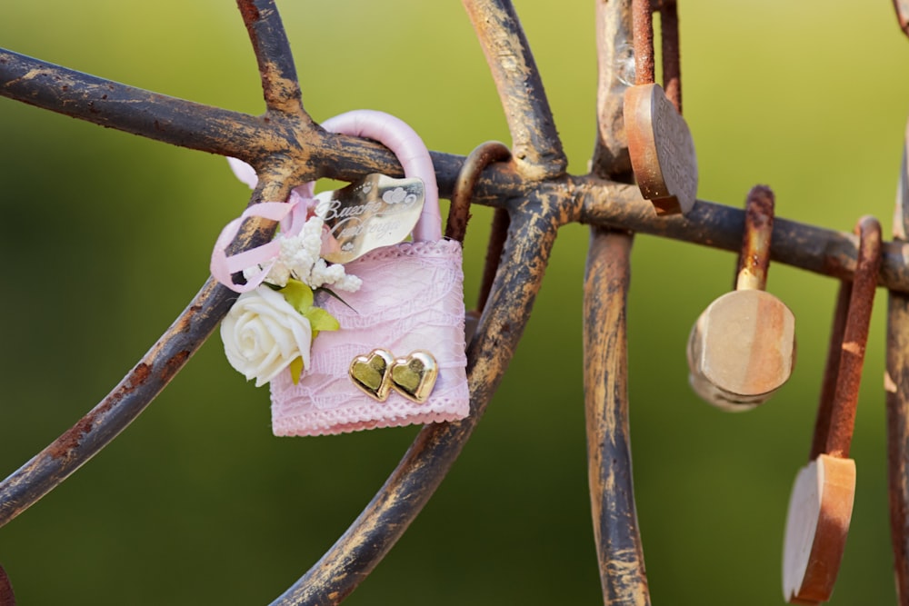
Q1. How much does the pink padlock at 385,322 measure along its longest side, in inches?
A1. About 3.3 in.

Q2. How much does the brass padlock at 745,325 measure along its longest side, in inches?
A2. About 2.7 in.

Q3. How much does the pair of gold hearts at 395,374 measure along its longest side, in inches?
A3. About 1.0 in.

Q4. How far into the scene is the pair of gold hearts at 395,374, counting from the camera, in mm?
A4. I'd say 458 mm.

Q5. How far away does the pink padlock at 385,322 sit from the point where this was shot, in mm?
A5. About 467 mm from the camera.

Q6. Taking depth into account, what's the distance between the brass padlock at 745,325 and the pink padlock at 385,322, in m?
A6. approx 0.115 m

